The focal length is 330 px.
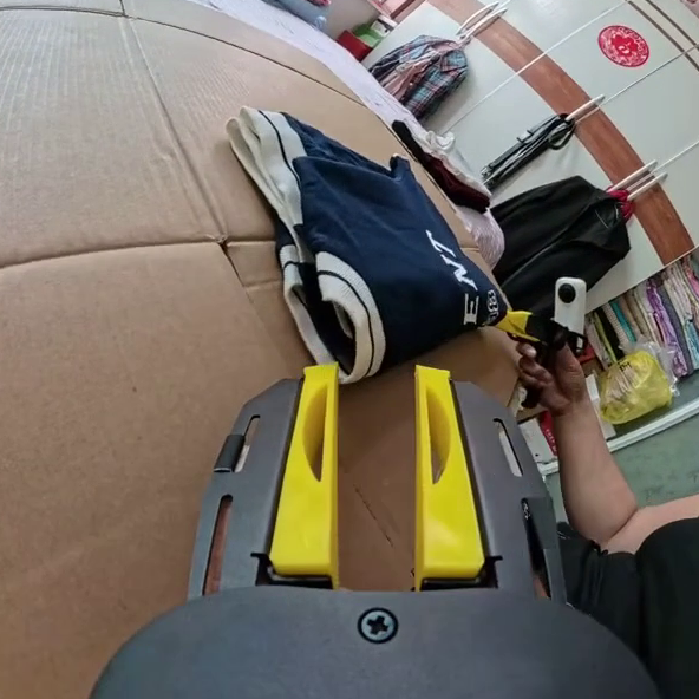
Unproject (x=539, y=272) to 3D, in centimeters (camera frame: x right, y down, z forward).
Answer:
(107.0, -45.5, 168.3)

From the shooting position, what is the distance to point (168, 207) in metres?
0.199

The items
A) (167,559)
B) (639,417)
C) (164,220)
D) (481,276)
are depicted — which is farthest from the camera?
(639,417)

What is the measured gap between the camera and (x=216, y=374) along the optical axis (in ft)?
0.555

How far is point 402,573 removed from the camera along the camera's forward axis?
0.180 metres

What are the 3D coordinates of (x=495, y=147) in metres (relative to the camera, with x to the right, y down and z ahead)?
(0.943, -1.363, 1.857)

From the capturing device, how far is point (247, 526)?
0.068 m

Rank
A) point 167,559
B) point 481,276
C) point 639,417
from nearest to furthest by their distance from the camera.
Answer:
1. point 167,559
2. point 481,276
3. point 639,417

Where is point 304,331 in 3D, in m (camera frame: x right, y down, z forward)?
(-0.030, -0.012, 0.219)

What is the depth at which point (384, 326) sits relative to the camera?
0.700 feet

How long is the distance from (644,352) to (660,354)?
136mm

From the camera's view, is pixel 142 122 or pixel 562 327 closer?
pixel 142 122

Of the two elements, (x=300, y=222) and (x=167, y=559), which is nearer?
(x=167, y=559)

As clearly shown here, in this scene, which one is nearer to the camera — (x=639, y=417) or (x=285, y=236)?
(x=285, y=236)

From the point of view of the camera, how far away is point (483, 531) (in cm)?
6.4

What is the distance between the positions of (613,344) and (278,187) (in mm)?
2281

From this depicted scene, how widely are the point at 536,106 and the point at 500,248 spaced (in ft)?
4.256

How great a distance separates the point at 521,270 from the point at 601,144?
100.6cm

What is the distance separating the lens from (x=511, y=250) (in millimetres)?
1790

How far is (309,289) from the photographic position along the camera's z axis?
0.224 metres

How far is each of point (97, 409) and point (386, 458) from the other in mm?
179

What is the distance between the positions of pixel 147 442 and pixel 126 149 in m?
0.217

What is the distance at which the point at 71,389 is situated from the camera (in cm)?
11.5
